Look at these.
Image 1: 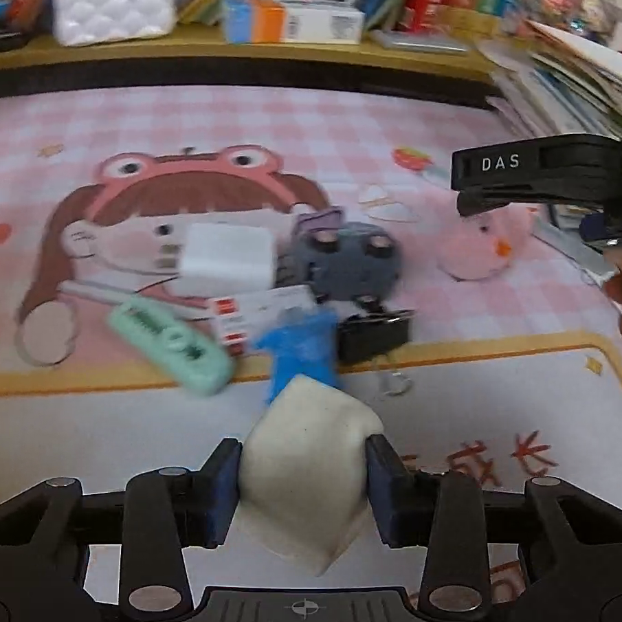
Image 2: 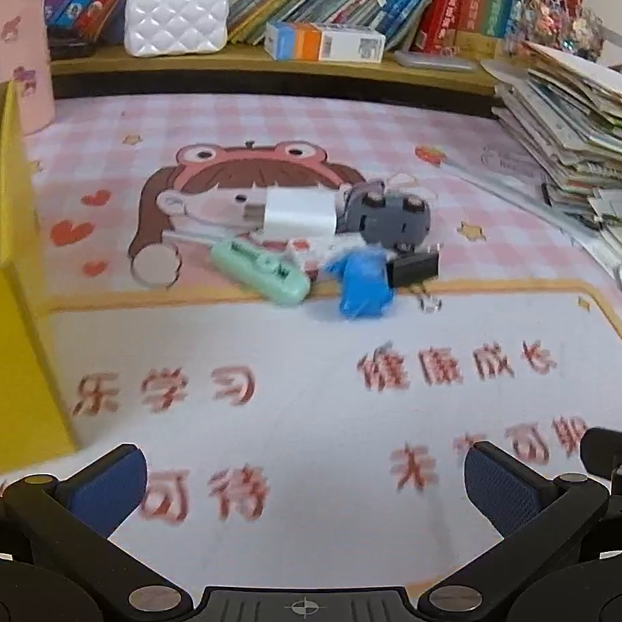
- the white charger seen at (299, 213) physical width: 5 cm
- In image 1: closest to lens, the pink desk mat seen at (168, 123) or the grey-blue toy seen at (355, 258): the grey-blue toy
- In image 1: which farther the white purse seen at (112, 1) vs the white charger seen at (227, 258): the white purse
